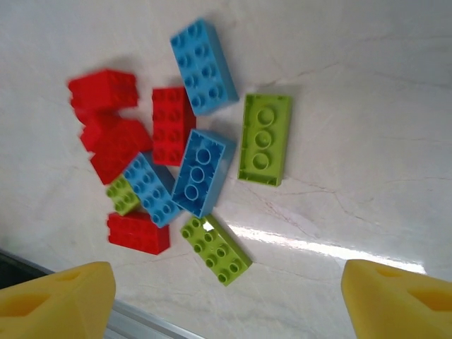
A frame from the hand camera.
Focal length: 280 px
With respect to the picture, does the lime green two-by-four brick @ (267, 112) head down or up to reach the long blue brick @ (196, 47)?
up
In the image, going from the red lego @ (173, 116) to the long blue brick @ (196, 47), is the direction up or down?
up
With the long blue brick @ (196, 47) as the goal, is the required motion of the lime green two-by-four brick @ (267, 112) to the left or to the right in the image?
left
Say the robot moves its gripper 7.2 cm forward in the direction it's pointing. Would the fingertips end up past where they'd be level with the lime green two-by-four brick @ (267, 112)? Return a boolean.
false
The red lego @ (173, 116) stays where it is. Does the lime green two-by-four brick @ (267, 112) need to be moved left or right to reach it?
left
